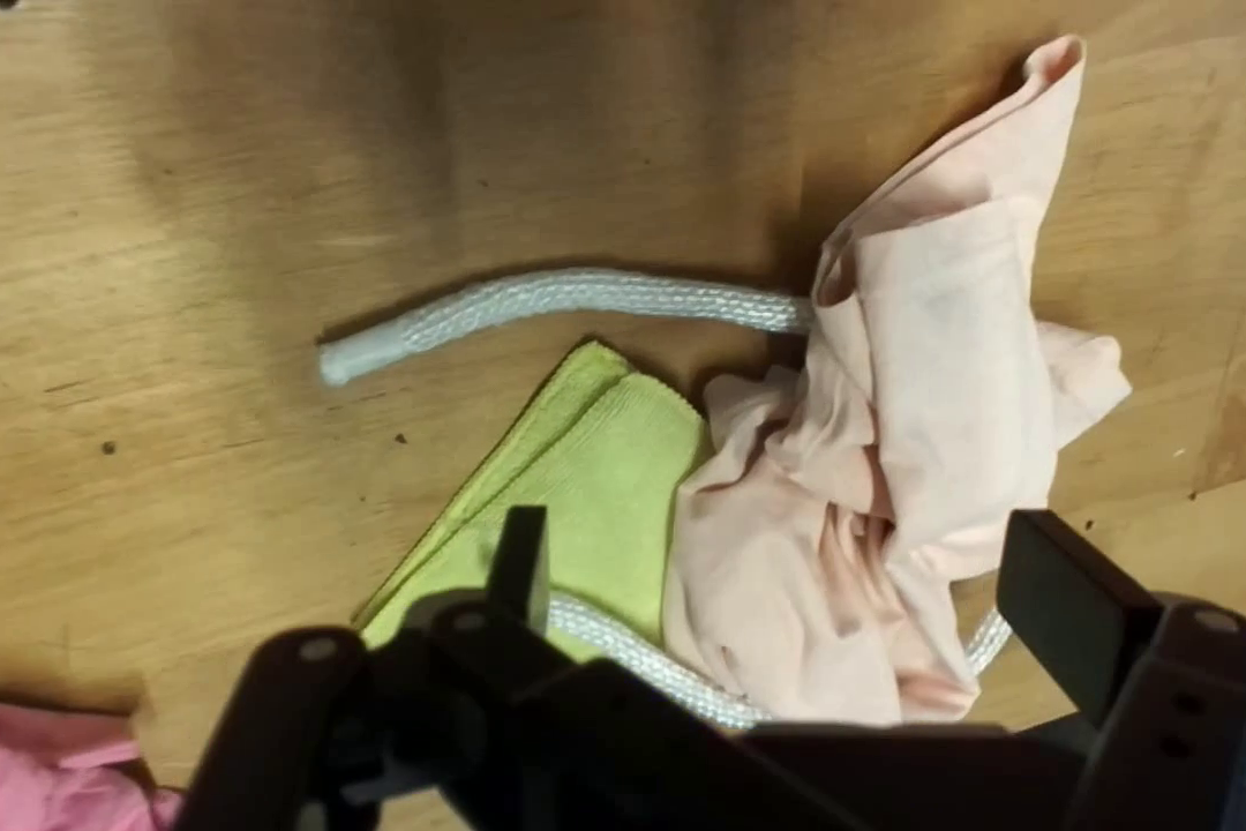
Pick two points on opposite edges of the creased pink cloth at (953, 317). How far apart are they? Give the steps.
True size ≈ 25.8 cm
Endpoints: (761, 704), (1083, 58)
Size in the image = √((1083 - 761)² + (704 - 58)²) = 722 px
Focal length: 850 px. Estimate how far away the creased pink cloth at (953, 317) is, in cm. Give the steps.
Distance from the camera = focal length × true size / size in the image = 850 × 25.8 / 722 = 30.4 cm
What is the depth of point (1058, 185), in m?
0.325
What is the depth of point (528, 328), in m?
0.296
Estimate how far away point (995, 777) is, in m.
0.088
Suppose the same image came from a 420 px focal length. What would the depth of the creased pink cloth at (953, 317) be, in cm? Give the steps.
Distance from the camera = focal length × true size / size in the image = 420 × 25.8 / 722 = 15.0 cm
